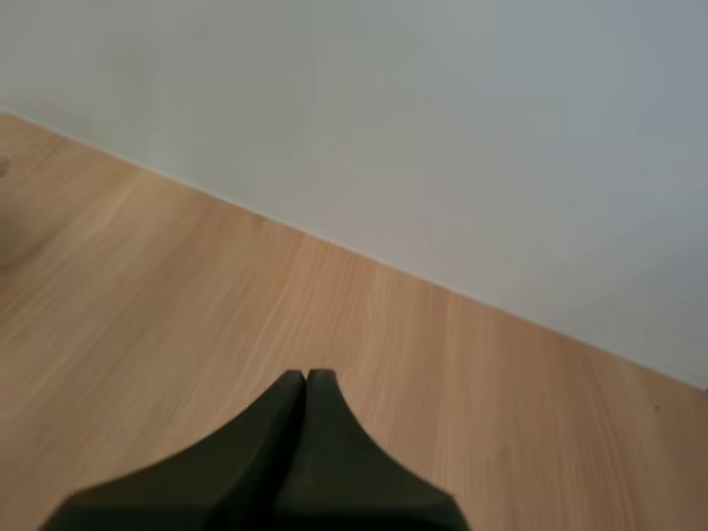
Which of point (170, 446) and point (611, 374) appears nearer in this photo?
point (170, 446)

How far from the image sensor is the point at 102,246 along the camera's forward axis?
1.188 feet

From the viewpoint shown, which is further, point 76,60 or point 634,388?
point 634,388

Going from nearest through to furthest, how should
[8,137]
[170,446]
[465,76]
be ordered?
[170,446]
[465,76]
[8,137]

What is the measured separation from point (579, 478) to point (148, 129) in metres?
0.50

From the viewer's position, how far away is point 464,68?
310 mm

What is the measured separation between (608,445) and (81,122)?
591 mm

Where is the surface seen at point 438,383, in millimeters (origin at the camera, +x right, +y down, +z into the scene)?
(72, 99, 375)

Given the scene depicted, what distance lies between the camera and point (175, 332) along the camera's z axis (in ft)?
1.09

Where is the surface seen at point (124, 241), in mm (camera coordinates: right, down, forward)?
(-203, -25, 373)

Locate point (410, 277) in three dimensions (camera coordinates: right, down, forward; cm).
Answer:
(5.7, 0.8, 45.6)

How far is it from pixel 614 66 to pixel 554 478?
31.5 centimetres

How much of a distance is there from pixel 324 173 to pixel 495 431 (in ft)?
0.89

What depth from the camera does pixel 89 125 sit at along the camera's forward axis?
42.2 centimetres

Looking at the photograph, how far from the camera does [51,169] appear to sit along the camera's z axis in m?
0.40

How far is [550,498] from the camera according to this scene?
0.34m

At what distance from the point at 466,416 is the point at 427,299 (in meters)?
0.12

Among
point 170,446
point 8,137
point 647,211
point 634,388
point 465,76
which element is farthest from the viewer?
point 634,388

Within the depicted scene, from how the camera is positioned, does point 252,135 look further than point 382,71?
Yes

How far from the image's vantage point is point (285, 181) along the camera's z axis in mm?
414

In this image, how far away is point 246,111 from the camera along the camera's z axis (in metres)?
0.37

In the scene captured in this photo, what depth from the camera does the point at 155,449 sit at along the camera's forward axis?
272mm

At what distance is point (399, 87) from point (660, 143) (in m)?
0.20
